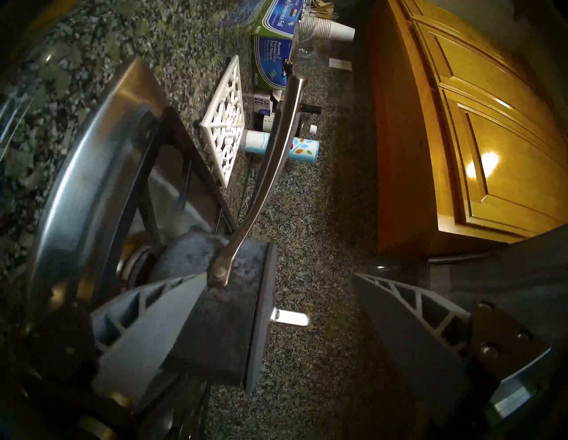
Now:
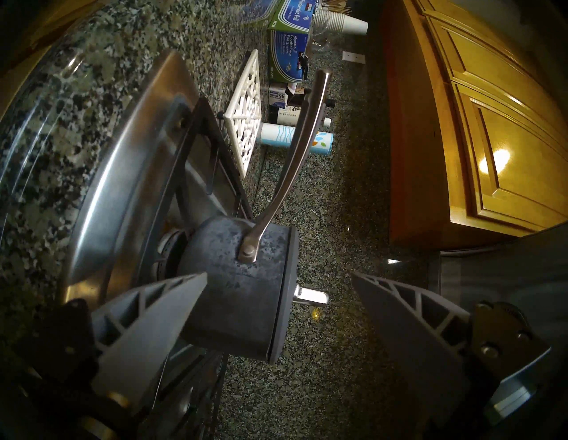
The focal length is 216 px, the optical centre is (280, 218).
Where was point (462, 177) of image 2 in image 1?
[450, 184]
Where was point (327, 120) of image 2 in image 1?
[313, 127]
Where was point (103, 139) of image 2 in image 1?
[57, 158]
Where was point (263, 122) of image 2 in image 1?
[247, 129]
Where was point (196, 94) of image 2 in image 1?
[167, 103]
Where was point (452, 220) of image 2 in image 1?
[440, 228]
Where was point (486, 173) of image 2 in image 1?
[474, 179]
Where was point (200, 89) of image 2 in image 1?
[173, 97]
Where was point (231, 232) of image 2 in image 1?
[201, 252]
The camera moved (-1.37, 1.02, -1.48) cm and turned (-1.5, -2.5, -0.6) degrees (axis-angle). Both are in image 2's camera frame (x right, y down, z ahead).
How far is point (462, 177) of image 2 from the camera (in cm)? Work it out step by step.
Match in image 1: (450, 184)
Lens distortion: too large to triangulate
Depth ≈ 43.9 cm
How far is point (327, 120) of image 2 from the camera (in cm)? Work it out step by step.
Match in image 1: (313, 127)
Lens distortion: small
Without the rotation = (313, 127) rotated by (1.5, 2.5, 0.6) degrees = (324, 120)
Disparity in x = 324 − 327 = -3 px, too small to triangulate
Depth ≈ 70.1 cm
